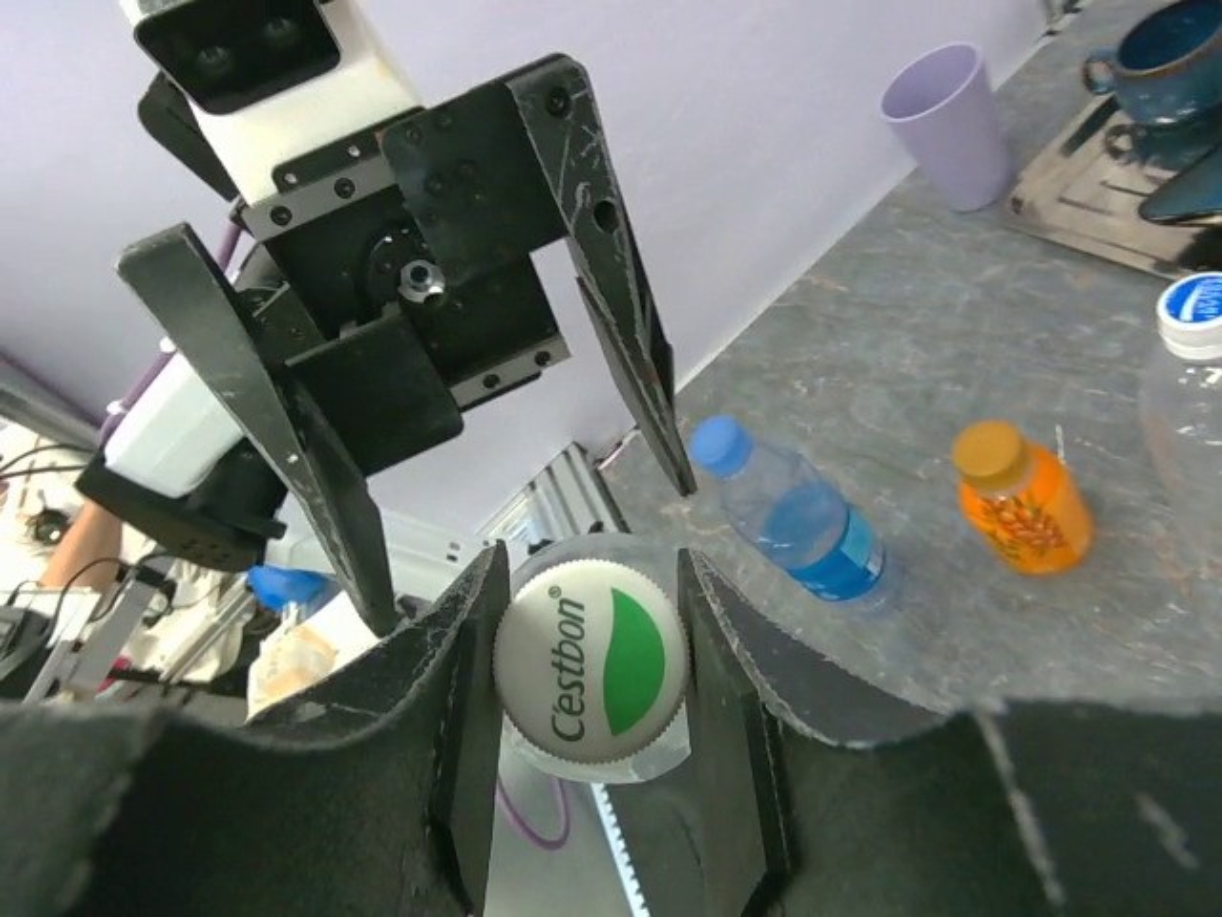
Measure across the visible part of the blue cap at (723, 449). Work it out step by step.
Real size ≈ 3.6 cm
Edges: (699, 425), (741, 466)
Size in the image = √((741 - 699)² + (466 - 425)²) = 59 px
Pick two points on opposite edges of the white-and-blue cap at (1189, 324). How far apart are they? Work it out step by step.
Real size ≈ 3.5 cm
Edges: (1189, 277), (1189, 362)
Size in the image = 362 - 277 = 85 px
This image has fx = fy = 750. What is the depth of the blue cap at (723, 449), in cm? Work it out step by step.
Distance = focal length · real size / size in the image = 750 · 3.6 / 59 = 45.8 cm
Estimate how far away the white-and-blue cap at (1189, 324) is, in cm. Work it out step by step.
Distance = focal length · real size / size in the image = 750 · 3.5 / 85 = 30.9 cm
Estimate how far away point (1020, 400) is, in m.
0.57
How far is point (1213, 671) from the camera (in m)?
0.41
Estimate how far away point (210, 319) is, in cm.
20.2
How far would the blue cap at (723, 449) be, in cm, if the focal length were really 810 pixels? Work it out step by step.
Distance = focal length · real size / size in the image = 810 · 3.6 / 59 = 49.4 cm
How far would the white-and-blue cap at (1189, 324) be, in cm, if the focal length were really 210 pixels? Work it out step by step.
Distance = focal length · real size / size in the image = 210 · 3.5 / 85 = 8.6 cm
